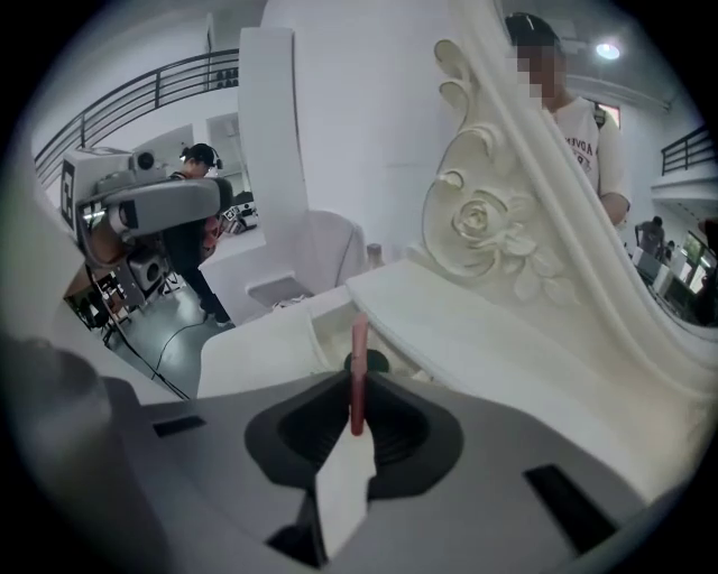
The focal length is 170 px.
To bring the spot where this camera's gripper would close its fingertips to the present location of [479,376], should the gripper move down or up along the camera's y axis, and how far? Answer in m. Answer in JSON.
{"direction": "down", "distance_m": 0.022}

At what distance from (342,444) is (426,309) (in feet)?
0.599

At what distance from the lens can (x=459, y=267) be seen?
21.1 cm

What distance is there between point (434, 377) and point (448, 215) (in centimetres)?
19.2

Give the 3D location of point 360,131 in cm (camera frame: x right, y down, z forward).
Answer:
(0.2, -36.6, 31.1)

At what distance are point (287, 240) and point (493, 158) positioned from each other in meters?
0.860

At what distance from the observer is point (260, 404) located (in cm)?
5.7

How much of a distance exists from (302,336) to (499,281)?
1.011 ft

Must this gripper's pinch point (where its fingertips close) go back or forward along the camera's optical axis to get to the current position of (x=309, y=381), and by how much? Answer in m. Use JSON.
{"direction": "back", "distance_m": 0.020}

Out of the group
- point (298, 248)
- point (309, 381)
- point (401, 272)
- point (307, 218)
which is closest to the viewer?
point (309, 381)

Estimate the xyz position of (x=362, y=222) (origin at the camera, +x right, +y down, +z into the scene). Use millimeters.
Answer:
(8, -179, 440)

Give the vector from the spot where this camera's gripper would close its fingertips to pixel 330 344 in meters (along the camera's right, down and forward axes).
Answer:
(-0.038, 0.033, 0.141)

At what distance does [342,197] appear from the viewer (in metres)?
0.483

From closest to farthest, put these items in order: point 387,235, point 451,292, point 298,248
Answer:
point 451,292, point 387,235, point 298,248

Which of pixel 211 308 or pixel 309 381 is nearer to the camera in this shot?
pixel 309 381

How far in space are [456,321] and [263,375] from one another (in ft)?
0.917

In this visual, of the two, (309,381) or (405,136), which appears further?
(405,136)

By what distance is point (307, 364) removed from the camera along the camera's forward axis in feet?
0.779

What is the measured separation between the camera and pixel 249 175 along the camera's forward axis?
59.6cm

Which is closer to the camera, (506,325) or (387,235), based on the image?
(506,325)

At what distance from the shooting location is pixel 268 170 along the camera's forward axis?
627mm

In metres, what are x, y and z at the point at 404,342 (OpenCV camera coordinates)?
(0.043, 0.052, 0.156)

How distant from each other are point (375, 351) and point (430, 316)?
8.8 cm

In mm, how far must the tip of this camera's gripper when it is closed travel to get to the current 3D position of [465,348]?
113

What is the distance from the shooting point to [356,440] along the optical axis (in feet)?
0.495

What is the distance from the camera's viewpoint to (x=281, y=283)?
2.785 feet

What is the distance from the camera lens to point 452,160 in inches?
6.33
